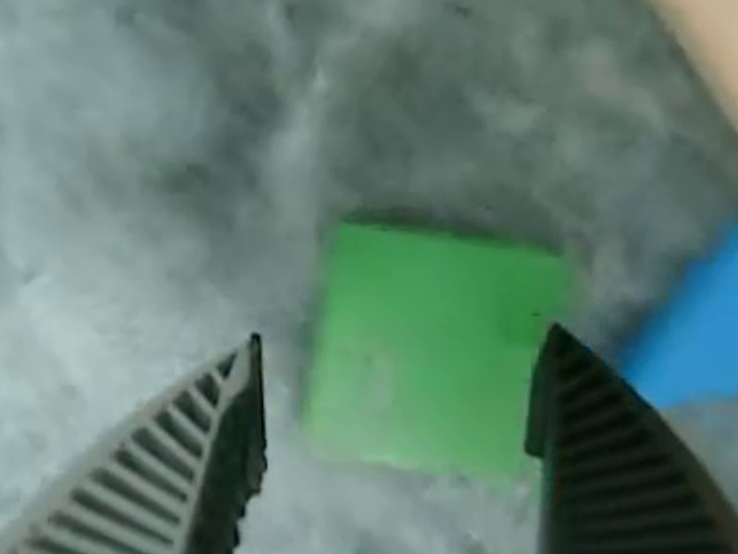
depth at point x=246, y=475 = 11.5 cm
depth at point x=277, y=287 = 14.3 cm
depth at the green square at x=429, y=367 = 13.5 cm
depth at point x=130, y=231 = 14.1 cm
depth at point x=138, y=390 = 15.1 cm
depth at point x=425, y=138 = 12.8 cm
